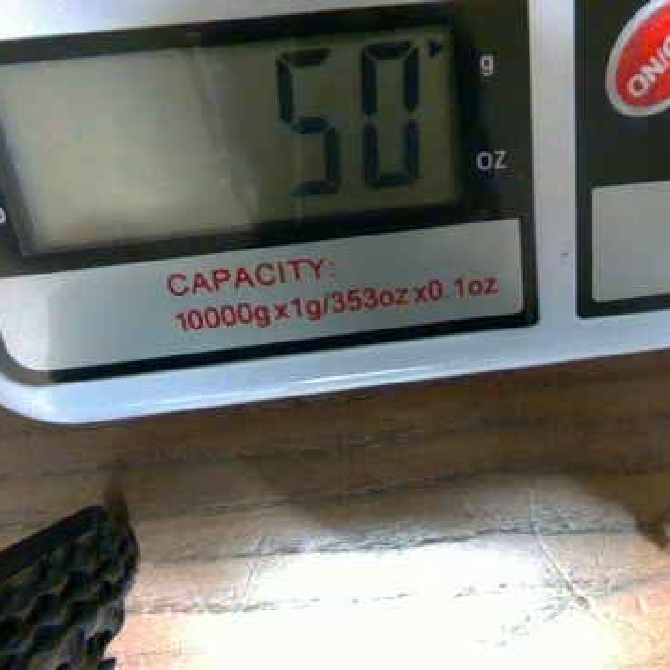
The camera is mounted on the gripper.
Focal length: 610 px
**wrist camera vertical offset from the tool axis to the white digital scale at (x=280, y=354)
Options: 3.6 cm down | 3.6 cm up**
3.6 cm up

